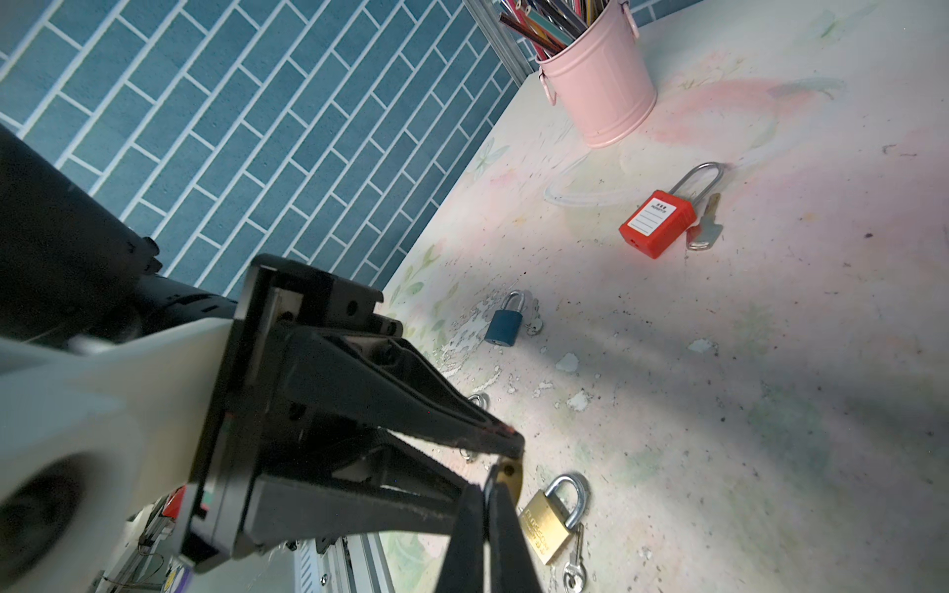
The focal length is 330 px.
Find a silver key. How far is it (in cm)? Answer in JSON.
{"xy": [575, 573], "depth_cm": 21.3}
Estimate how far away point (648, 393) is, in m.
0.237
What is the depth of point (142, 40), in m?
0.476
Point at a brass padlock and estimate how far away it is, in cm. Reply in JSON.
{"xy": [545, 528], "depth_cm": 23.1}
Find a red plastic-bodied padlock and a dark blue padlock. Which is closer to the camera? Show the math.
Red plastic-bodied padlock: at (664, 217), depth ~ 27.5 cm
Dark blue padlock: at (505, 322), depth ~ 35.7 cm
Comparison: 27.5 < 35.7
Closer: red plastic-bodied padlock
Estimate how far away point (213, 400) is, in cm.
11.1
